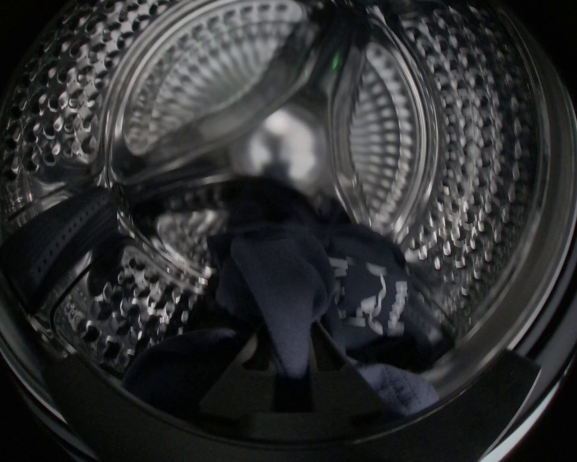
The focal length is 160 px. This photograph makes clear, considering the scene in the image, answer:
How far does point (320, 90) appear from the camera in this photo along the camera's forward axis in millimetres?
119

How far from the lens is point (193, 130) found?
0.129m

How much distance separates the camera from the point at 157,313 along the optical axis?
160 mm

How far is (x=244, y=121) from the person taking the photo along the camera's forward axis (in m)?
0.133

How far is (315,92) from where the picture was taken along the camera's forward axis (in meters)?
0.120

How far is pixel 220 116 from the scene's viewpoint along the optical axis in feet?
0.417

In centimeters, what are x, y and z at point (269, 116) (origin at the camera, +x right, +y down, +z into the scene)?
(-1.9, -11.3, 13.3)

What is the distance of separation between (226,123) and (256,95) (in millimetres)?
40

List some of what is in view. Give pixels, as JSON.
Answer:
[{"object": "perforated drum", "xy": [480, 181]}, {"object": "dark blue garment", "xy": [282, 282]}]

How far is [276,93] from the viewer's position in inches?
4.72

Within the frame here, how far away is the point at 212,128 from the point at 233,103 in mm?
32

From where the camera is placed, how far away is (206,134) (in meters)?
0.134

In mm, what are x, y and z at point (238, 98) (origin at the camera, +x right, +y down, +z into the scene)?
(-48, -128, 119)

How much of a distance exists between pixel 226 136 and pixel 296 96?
3.15 inches
